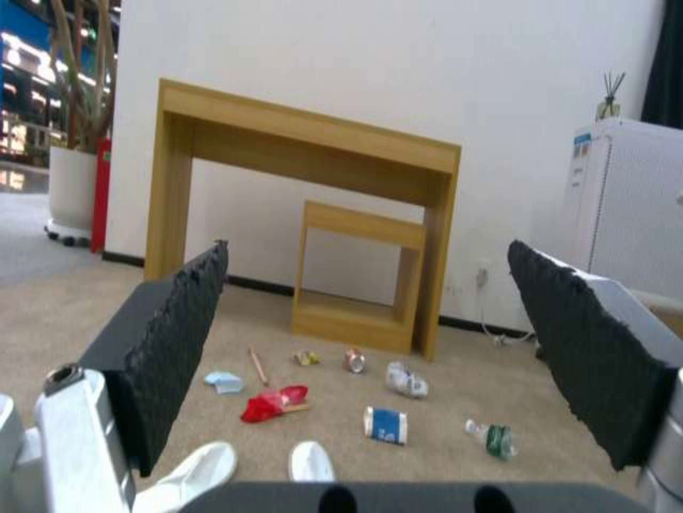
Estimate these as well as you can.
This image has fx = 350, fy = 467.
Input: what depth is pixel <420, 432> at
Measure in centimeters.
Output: 104.2cm
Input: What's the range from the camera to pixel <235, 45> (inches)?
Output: 78.5in
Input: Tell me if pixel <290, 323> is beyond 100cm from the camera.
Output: yep
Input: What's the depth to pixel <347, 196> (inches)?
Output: 84.8in
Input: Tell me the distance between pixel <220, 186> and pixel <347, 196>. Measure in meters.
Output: 0.787m
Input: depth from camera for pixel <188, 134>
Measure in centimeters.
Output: 170.1cm
